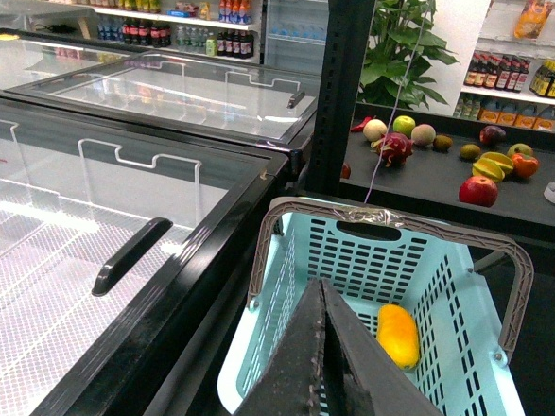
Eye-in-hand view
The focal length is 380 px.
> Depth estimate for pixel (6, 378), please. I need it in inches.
Somewhere near 16.1 in.
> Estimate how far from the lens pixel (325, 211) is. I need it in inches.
That's 16.2 in.
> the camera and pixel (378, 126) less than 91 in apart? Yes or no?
Yes.
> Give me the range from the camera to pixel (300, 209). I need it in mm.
Maybe 417 mm.
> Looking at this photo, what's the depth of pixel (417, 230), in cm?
I'd estimate 39.2 cm.
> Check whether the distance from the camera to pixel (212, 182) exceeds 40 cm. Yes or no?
Yes.
